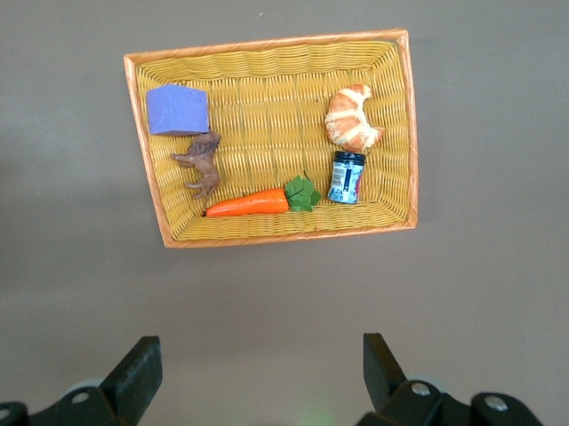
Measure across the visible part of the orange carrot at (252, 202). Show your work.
True span ≈ 12.7 cm
Opposite edges: (209, 208), (286, 199)
Apparent span = √((286 - 209)² + (208 - 199)²) = 78 px
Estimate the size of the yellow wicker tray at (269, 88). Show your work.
True span ≈ 39.4 cm
Opposite edges: (142, 153), (415, 127)
Apparent span = √((415 - 142)² + (153 - 127)²) = 274 px
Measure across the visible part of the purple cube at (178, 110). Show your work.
True span ≈ 8.2 cm
Opposite edges: (148, 110), (207, 110)
Apparent span = 207 - 148 = 59 px
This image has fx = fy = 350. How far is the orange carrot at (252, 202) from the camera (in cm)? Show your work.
Depth = focal length × true span / apparent span = 350 × 12.7 / 78 = 57.0 cm
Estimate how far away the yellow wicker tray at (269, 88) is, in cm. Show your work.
Depth = focal length × true span / apparent span = 350 × 39.4 / 274 = 50.3 cm
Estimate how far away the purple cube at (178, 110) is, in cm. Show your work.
Depth = focal length × true span / apparent span = 350 × 8.2 / 59 = 48.6 cm
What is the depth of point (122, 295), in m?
0.60
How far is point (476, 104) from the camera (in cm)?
54.2
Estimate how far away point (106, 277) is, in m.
0.59
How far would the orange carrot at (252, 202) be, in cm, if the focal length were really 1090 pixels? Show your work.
Depth = focal length × true span / apparent span = 1090 × 12.7 / 78 = 177.5 cm
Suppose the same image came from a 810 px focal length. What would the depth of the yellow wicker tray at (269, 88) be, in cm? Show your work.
Depth = focal length × true span / apparent span = 810 × 39.4 / 274 = 116.5 cm
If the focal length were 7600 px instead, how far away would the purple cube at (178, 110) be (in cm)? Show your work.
Depth = focal length × true span / apparent span = 7600 × 8.2 / 59 = 1056.3 cm
